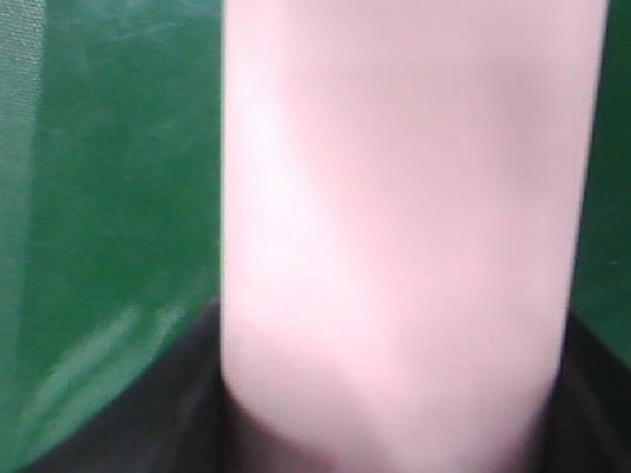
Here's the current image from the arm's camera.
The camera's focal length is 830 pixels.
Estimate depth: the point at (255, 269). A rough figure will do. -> Around 4in.
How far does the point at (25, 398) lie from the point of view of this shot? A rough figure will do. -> That's 10in.
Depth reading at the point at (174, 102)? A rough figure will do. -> The point at (174, 102) sits about 9in away.
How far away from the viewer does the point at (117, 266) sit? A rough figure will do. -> 10in, roughly.
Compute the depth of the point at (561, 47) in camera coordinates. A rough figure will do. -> I'd estimate 3in.
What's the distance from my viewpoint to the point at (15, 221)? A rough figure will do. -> It's roughly 10in from the lens.
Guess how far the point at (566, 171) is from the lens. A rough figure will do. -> Roughly 4in from the viewpoint.
